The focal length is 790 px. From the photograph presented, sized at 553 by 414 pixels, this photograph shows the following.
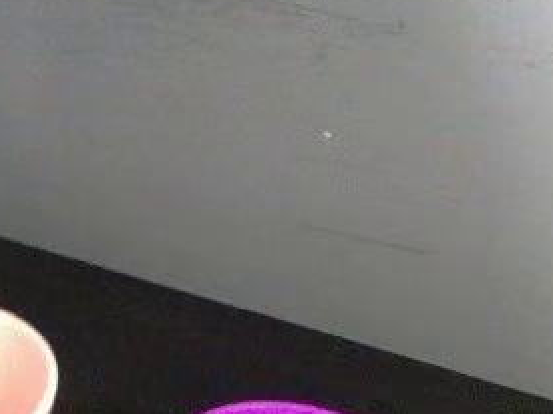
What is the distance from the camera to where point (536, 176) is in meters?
0.679

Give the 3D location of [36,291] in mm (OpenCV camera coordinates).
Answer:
(-142, 50, 456)

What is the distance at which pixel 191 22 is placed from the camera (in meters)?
0.773

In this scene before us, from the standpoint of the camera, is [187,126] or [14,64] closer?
[187,126]

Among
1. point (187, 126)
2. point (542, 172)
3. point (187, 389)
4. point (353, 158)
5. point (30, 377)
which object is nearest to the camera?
point (30, 377)

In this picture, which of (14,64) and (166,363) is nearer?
(166,363)

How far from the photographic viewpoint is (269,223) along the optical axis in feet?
2.603

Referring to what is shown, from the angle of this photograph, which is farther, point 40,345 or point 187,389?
point 187,389

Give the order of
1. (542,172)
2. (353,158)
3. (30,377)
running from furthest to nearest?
1. (353,158)
2. (542,172)
3. (30,377)

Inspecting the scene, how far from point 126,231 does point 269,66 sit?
255 mm

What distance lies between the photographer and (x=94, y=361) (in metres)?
0.389

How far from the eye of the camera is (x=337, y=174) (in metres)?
0.751

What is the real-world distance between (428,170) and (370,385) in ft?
1.161

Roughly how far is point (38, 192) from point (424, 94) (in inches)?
18.19

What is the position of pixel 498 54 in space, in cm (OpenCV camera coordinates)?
(17.9, -12.2, 66.7)

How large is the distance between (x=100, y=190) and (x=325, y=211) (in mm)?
264

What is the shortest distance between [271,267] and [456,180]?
20.9cm

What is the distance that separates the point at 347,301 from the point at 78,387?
447 mm

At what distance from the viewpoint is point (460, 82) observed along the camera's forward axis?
2.249 feet

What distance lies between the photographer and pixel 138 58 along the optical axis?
0.807 m

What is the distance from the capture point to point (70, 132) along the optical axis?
2.841 ft

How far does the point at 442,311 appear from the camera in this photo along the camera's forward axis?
0.744m

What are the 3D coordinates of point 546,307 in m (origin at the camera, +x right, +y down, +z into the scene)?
(0.239, 0.090, 0.704)
